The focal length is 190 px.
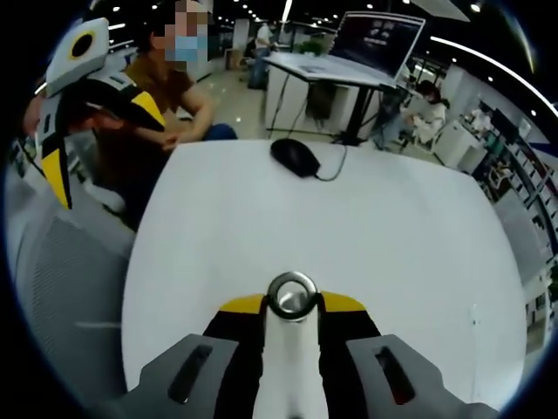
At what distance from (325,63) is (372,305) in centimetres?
56.6

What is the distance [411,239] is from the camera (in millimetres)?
275

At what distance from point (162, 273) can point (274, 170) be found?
25.4 cm

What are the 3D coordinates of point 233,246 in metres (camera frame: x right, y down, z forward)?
(-0.070, 0.045, 0.237)

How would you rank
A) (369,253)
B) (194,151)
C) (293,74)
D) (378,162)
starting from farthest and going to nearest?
(378,162) > (194,151) > (293,74) > (369,253)

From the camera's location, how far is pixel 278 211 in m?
0.280

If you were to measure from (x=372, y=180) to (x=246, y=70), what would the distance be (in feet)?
14.841

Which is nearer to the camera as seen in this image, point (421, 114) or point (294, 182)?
point (294, 182)

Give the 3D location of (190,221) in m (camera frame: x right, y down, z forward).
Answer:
(-0.143, 0.013, 0.251)

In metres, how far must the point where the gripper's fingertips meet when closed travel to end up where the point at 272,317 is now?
0.087

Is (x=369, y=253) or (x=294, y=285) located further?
(x=369, y=253)

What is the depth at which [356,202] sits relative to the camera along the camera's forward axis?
310 millimetres

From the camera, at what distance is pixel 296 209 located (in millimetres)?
286

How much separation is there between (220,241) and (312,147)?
290 mm

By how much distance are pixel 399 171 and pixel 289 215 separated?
32.7cm

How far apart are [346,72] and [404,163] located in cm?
29.0

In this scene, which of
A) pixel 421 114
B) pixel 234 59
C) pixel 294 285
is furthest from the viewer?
pixel 234 59

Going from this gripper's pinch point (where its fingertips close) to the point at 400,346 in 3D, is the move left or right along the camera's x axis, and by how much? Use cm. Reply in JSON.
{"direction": "right", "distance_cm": 3.8}

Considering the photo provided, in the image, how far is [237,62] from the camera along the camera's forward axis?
3380 mm

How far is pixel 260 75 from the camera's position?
2654 mm

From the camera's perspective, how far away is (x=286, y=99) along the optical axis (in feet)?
5.163

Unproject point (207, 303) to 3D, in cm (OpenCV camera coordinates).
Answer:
(-9.2, 10.7, 18.7)

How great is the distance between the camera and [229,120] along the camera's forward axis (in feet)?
6.559

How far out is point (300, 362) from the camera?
156 mm

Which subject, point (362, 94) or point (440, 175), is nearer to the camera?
point (440, 175)

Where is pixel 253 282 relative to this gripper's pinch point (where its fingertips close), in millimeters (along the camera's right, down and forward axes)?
(-44, 22, 86)

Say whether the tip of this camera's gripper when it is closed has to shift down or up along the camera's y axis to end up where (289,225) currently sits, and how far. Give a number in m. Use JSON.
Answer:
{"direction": "up", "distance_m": 0.043}
